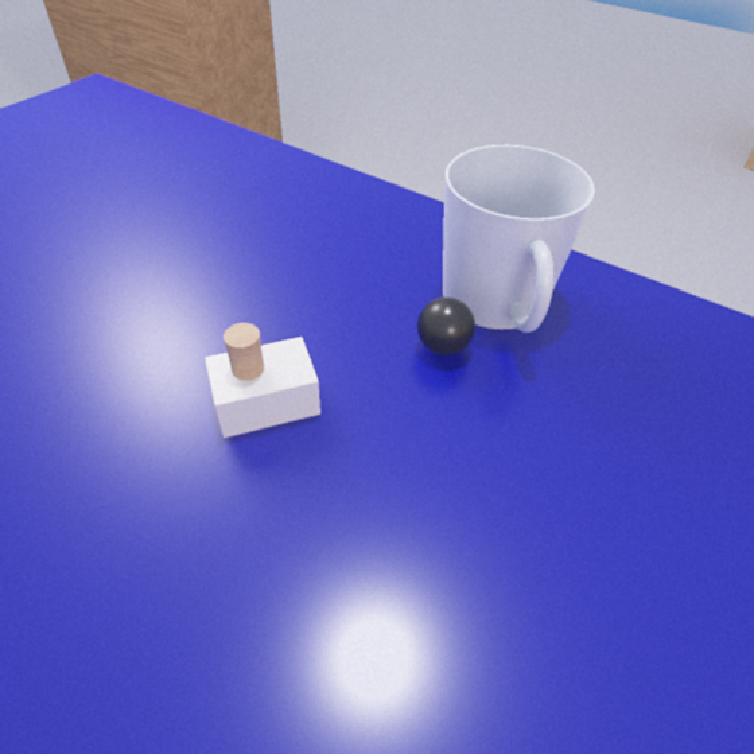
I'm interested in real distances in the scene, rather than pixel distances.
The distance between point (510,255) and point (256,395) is 18.3 cm.
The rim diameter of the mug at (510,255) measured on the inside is 9.4 cm.
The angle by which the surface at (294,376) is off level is 0 degrees.
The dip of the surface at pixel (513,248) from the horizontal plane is 85 degrees.
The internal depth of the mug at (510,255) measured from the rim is 9.3 cm.
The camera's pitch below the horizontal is 47 degrees.
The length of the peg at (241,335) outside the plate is 2.8 cm.
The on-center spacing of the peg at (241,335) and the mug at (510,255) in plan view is 20.5 cm.
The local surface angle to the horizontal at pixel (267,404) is 90 degrees.
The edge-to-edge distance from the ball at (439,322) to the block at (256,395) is 7.9 cm.
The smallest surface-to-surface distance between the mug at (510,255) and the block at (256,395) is 12.1 cm.
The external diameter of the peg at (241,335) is 2.0 cm.
